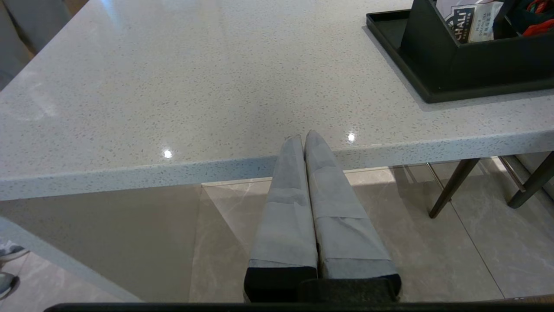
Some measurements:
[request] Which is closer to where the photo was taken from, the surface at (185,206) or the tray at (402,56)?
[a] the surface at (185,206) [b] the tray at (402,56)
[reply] b
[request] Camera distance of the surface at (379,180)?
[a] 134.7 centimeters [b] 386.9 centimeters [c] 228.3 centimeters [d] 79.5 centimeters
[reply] a
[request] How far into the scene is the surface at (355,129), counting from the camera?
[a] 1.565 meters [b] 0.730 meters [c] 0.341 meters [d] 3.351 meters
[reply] c
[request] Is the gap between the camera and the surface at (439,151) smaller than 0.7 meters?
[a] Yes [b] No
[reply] a
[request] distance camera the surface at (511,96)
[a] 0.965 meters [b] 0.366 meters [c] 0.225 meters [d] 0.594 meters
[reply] b
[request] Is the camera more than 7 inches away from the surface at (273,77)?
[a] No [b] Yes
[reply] b
